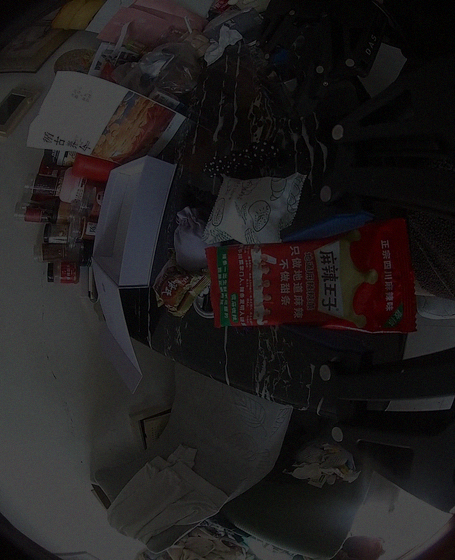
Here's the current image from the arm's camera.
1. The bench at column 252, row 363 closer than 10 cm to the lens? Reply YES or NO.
NO
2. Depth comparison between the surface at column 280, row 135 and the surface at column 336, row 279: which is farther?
The surface at column 280, row 135
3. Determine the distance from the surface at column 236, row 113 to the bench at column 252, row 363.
34 cm
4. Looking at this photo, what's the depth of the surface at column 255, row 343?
23 cm
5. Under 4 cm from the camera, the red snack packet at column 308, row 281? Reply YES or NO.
NO
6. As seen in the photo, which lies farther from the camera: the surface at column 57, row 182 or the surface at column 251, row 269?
The surface at column 57, row 182
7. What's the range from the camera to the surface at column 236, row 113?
24 cm
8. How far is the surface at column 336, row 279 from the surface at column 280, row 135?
20 cm
